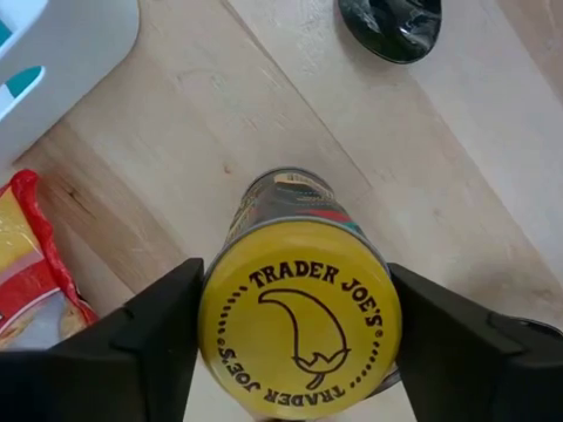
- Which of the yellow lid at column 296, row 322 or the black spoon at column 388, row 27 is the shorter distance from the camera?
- The yellow lid
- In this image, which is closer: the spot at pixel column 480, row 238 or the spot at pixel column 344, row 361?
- The spot at pixel column 344, row 361
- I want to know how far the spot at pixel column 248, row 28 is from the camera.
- Approx. 17.0 cm
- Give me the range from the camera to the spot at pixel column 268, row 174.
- Approx. 18.4 cm
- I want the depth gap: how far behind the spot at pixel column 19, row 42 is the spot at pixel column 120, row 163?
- Approx. 8.8 cm
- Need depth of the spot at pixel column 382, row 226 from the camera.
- Approx. 19.3 cm
